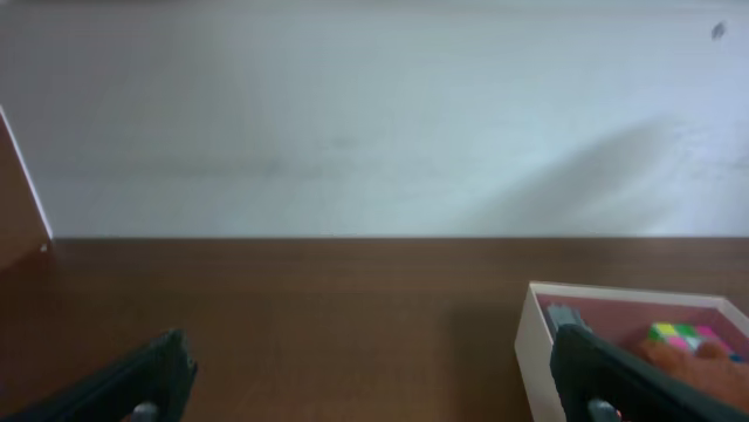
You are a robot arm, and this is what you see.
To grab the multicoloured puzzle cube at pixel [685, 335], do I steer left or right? right
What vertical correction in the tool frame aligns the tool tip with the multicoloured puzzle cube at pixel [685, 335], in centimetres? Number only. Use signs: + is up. -20.7
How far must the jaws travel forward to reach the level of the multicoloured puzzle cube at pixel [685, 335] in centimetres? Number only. 21.6
